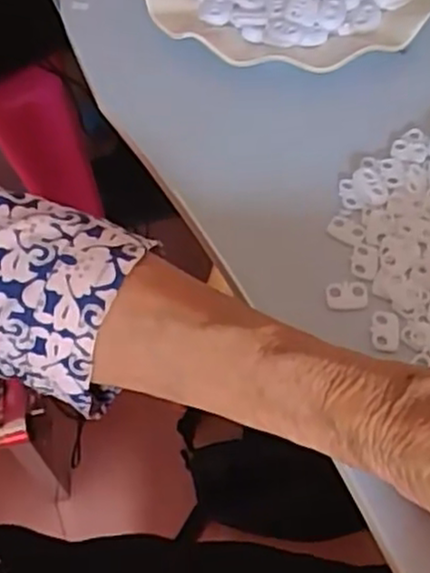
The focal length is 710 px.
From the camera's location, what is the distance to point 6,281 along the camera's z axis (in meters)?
0.289

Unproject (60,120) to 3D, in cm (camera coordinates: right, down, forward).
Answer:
(-20.6, -22.3, 95.1)

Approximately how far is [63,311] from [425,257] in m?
0.160

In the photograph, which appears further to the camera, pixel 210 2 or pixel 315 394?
pixel 210 2

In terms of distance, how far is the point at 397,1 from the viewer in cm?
40.0

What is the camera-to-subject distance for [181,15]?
15.64 inches

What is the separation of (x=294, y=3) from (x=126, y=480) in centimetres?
82.1

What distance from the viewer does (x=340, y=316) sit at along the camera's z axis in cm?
31.1

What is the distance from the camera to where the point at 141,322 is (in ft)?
0.894

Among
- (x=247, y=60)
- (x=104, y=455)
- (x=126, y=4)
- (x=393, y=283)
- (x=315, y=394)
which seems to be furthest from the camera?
(x=104, y=455)

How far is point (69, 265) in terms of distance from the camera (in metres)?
0.283

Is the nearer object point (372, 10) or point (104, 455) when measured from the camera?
point (372, 10)

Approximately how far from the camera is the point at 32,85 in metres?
0.914

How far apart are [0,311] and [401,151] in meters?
0.206

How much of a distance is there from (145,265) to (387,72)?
20.0 centimetres

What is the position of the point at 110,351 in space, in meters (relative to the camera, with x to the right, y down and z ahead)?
(-0.040, 0.025, 0.282)

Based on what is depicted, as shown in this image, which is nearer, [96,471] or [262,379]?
[262,379]

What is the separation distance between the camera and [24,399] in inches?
43.59

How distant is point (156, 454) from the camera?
105.0cm

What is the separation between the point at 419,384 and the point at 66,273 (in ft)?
0.460

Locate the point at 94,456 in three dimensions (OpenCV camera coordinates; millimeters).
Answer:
(-170, 242, 1057)

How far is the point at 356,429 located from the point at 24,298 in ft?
0.447

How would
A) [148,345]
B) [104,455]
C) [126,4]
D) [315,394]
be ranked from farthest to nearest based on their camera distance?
1. [104,455]
2. [126,4]
3. [148,345]
4. [315,394]
